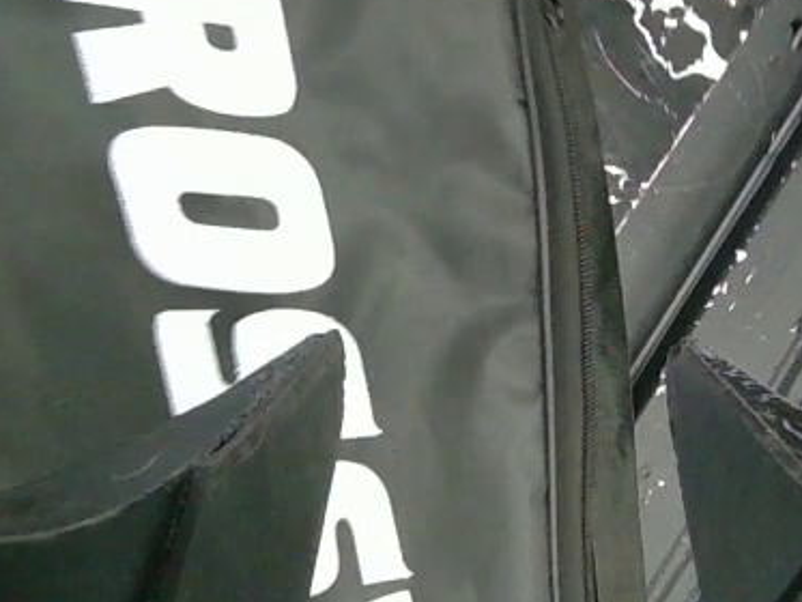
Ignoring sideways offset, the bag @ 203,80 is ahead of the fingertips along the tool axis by 9.1 cm.
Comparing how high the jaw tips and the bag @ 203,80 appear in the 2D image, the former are lower.
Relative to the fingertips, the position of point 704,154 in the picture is higher.
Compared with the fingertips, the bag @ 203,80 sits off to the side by 7.9 cm left.
